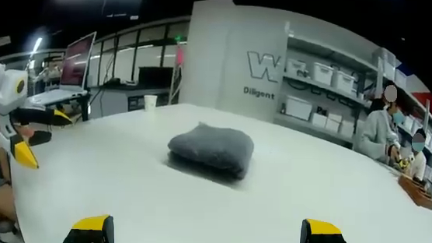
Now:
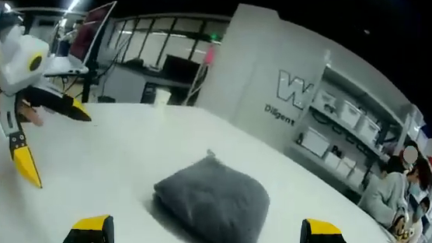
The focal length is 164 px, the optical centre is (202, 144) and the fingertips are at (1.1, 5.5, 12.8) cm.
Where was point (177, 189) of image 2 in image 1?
[183, 141]
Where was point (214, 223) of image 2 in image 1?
[214, 154]
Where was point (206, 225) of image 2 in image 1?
[208, 157]
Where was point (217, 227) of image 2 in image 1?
[216, 155]
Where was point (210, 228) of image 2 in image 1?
[212, 159]
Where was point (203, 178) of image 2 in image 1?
[200, 135]
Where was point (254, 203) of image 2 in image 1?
[242, 142]
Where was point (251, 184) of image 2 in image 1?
[237, 133]
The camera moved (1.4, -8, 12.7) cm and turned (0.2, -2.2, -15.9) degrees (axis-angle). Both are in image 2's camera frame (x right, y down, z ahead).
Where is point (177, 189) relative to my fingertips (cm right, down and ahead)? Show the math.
Match in image 1: (183, 141)
Lens distortion: small
Corrected for the turn = (183, 141) rotated by (-0.2, 2.2, 15.9) degrees = (191, 137)
Disparity in y = 137 − 189 = -52 px
Pixels from centre = 137 − 144 = -7 px
Depth = (focal length × move down − pixels from centre × move ahead) / disparity = (164 × (-8) − (-7) × 12.7) / (-52) = (-1312 − (-88.9)) / (-52) = -1223.1 / (-52) = 23.5 cm
Right of the camera ≈ -3.7 cm
Down from the camera ≈ 6.6 cm
From the fingertips = (right, down, depth) − fingertips = (-3.7, 6.6, 23.5) − (1.1, 5.5, 12.8) = (-4.8, 1.1, 10.7) cm
Is that point where the fingertips would close? no
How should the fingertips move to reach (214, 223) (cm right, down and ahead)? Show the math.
Match in image 1: (214, 154)
Lens distortion: too large to triangulate
Estimated depth ≈ 20.6 cm
Right of the camera ≈ 1.6 cm
Down from the camera ≈ 10.8 cm
From the fingertips = (right, down, depth) − fingertips = (1.6, 10.8, 20.6) − (1.1, 5.5, 12.8) = (0.5, 5.3, 7.8) cm
Is that point where the fingertips would close? no
